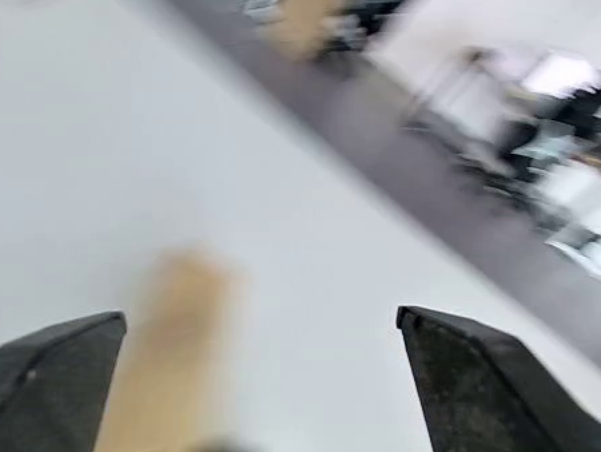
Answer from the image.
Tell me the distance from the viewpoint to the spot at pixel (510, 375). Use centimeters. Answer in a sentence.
The camera is 6.3cm from the spot at pixel (510, 375).
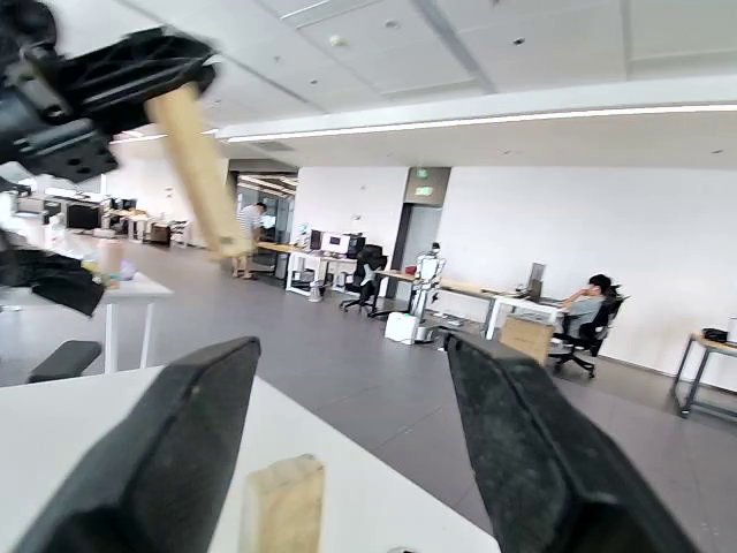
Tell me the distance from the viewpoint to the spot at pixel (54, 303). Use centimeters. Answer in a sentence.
The camera is 96.8cm from the spot at pixel (54, 303).
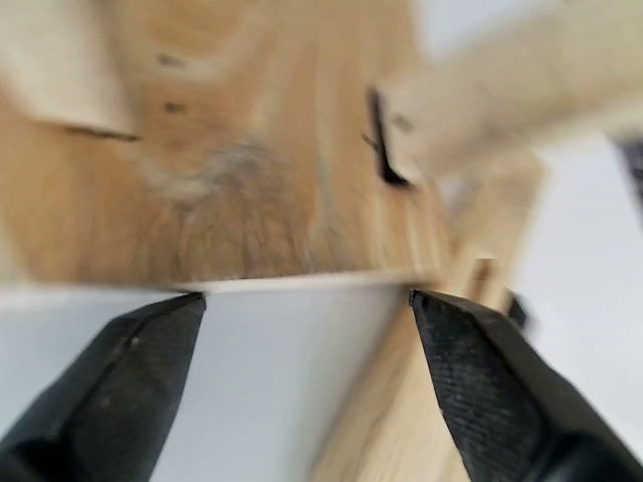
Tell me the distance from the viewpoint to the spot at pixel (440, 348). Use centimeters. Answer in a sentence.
The camera is 8.2cm from the spot at pixel (440, 348).
